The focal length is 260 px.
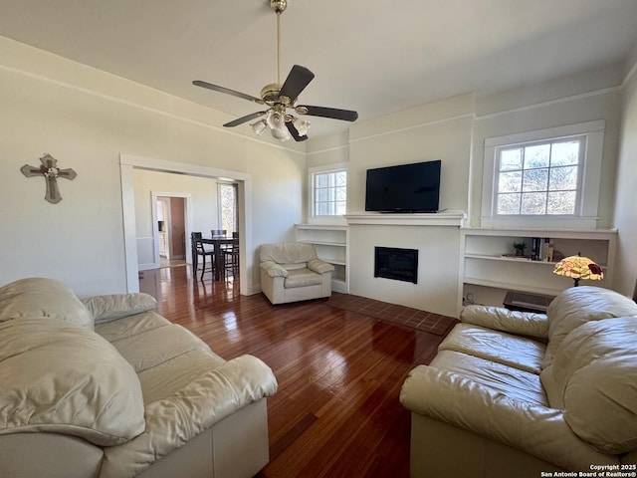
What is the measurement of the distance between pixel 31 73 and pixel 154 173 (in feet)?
15.9

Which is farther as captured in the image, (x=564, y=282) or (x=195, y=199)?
(x=195, y=199)

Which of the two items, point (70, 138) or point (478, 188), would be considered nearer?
point (70, 138)

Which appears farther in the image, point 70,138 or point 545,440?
point 70,138

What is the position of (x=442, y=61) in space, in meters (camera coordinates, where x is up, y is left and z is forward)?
(1.87, -1.30, 2.75)

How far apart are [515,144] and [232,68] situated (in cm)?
354

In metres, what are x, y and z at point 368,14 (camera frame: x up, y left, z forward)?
(1.81, -0.41, 2.11)

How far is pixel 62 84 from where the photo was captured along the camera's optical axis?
2711 mm

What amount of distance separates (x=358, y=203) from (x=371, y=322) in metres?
2.09

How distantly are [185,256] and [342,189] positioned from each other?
6191mm

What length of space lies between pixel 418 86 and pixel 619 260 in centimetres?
278

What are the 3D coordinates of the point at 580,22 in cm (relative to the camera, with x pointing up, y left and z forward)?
(182, -221, 220)

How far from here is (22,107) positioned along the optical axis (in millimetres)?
2525

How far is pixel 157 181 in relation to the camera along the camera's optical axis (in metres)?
7.14

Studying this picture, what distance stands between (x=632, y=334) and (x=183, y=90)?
14.6 feet

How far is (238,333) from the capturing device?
3139 millimetres

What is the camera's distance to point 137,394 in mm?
994

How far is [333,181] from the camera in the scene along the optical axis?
17.3 feet

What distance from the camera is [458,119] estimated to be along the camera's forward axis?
11.6ft

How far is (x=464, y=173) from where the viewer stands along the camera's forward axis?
11.6ft

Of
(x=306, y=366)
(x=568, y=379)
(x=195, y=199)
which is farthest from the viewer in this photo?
(x=195, y=199)

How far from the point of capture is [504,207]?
3.48m

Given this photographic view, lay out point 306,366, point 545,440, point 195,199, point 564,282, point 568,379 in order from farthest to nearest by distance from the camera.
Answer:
1. point 195,199
2. point 564,282
3. point 306,366
4. point 568,379
5. point 545,440
